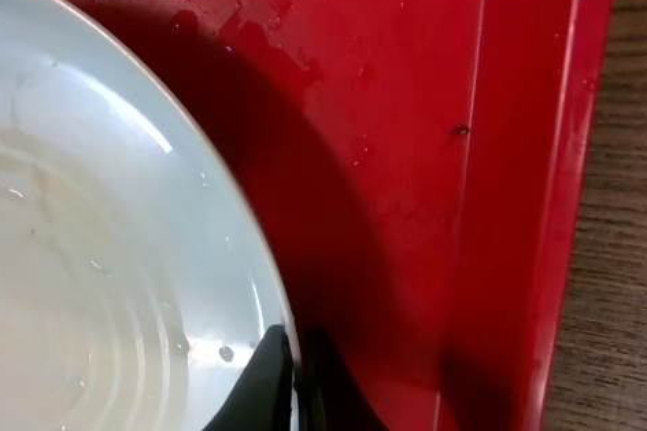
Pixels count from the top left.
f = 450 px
To bring the tool in line with the tray seen at x=439, y=100, nudge it right.
The fingertips would draw level with the tray seen at x=439, y=100 after a forward move of 11 millimetres.
